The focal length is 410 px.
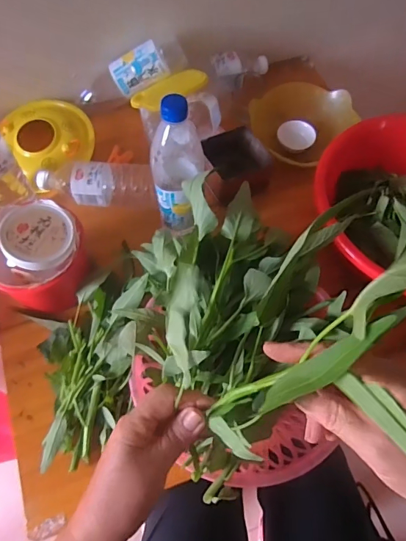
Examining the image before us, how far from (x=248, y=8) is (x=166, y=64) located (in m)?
0.217

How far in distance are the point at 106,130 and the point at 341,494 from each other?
2.238 feet

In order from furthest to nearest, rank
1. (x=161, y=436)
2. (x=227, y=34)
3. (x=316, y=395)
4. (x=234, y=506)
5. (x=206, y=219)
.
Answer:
(x=227, y=34)
(x=234, y=506)
(x=206, y=219)
(x=161, y=436)
(x=316, y=395)

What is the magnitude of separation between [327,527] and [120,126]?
0.701m

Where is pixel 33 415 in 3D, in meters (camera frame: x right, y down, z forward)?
(-0.215, 0.183, 0.528)

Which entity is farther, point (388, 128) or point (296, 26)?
point (296, 26)

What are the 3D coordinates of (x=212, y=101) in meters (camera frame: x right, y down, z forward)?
(0.015, -0.264, 0.644)

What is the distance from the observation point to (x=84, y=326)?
560 millimetres

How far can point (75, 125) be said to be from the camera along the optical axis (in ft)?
2.251

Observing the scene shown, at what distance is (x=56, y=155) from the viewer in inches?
26.54

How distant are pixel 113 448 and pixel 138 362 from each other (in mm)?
162

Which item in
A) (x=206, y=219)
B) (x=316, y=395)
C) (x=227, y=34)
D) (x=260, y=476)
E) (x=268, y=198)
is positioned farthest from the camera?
(x=227, y=34)

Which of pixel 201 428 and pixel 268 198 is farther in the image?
pixel 268 198

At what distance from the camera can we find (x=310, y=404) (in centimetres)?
28.4

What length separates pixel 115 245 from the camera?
625 millimetres

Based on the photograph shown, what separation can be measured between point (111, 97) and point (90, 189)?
224 mm

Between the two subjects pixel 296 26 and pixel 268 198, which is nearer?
pixel 268 198

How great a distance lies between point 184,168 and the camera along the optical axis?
1.731 feet

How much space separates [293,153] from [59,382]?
500 millimetres

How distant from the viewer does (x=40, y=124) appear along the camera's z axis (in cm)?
70.6

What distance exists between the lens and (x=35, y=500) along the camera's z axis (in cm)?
48.4

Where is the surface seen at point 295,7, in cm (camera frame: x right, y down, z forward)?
(17.3, -49.2, 76.7)

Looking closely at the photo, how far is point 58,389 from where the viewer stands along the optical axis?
1.694ft
